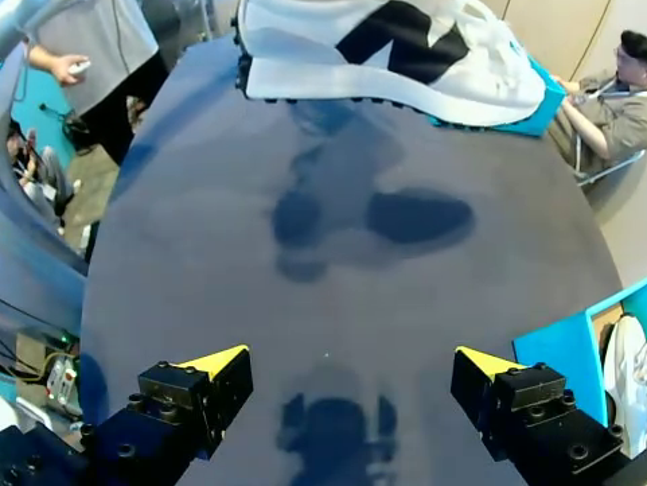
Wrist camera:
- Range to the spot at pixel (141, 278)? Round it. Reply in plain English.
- About 14 inches.
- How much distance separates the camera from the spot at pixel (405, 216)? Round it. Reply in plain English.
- Around 15 inches.
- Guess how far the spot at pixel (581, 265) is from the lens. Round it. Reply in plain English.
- Roughly 13 inches from the viewpoint.
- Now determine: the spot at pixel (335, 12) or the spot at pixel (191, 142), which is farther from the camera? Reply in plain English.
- The more distant is the spot at pixel (191, 142).
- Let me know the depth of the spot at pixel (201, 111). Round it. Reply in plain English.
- The camera is 21 inches from the spot at pixel (201, 111).
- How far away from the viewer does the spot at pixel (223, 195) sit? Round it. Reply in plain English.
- 16 inches, roughly.
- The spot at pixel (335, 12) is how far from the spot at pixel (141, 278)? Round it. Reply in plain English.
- About 16 inches, straight-line.
